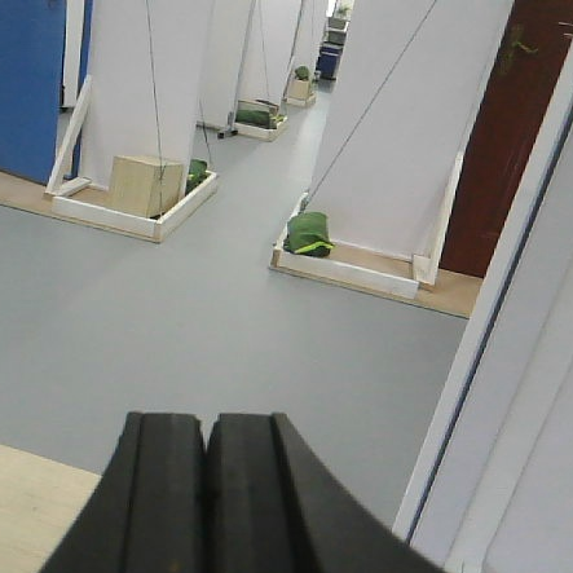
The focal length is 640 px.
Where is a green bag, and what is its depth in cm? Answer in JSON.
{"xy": [308, 239], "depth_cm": 281.9}
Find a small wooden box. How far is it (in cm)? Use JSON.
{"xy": [145, 193], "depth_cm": 293.4}
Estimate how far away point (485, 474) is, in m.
0.520
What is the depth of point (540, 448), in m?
0.503
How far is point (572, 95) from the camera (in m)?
0.427
